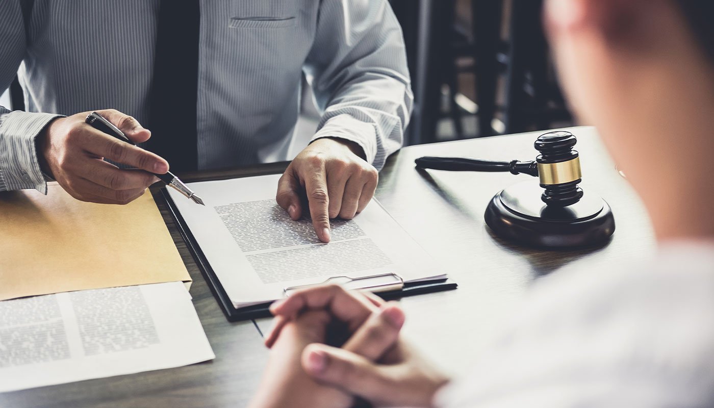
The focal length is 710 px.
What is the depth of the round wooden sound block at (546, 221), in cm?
101.1
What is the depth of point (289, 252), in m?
0.876
